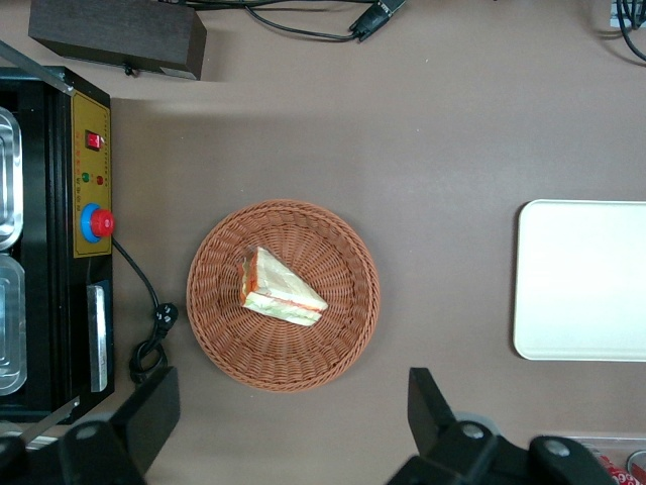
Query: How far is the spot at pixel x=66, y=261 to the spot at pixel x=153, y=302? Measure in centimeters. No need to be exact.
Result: It comes to 16 cm.
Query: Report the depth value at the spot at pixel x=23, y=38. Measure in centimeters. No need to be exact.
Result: 62 cm, roughly.
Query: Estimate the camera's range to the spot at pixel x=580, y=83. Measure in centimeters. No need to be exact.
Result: The spot at pixel x=580, y=83 sits about 63 cm away.
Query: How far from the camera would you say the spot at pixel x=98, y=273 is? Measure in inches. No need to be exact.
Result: It's about 23 in away.
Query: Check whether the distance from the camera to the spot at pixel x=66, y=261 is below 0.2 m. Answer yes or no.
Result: no
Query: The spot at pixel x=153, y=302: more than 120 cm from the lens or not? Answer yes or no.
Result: no
